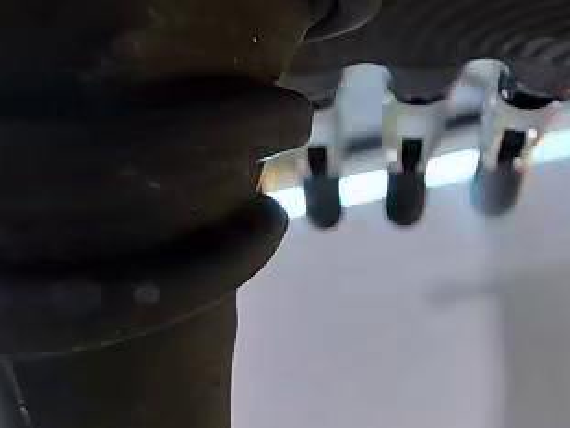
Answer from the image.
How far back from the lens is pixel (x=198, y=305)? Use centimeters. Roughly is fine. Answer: around 7 centimeters
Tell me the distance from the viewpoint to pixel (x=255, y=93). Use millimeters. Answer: around 68 millimeters
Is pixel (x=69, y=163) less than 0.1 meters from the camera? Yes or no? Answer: yes
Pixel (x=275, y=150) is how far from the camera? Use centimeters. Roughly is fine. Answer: around 7 centimeters
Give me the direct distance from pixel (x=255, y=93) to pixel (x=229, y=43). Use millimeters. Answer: around 7 millimeters
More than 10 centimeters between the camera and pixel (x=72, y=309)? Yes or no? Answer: no
